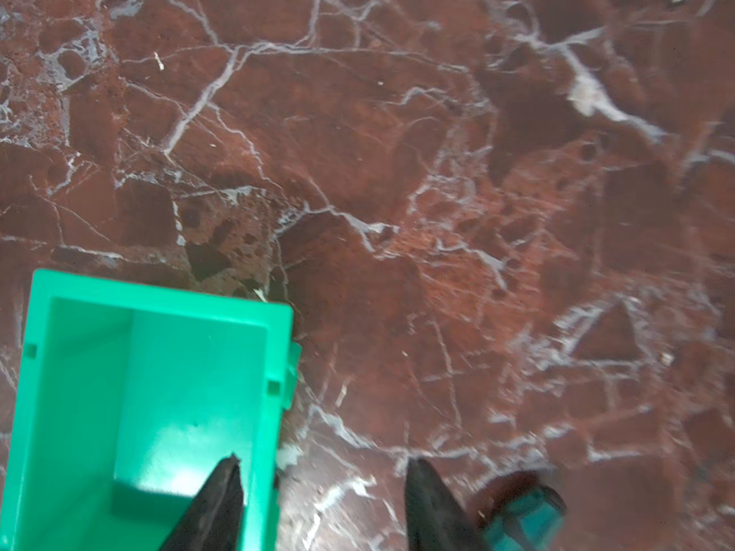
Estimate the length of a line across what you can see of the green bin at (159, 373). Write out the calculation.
Physical size ≈ 12.3 cm
Edges: (13, 430), (274, 465)
Apparent size = √((274 - 13)² + (465 - 430)²) = 263 px
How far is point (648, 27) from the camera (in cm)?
24.1
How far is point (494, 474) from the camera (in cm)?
24.3
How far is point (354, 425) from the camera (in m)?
0.246
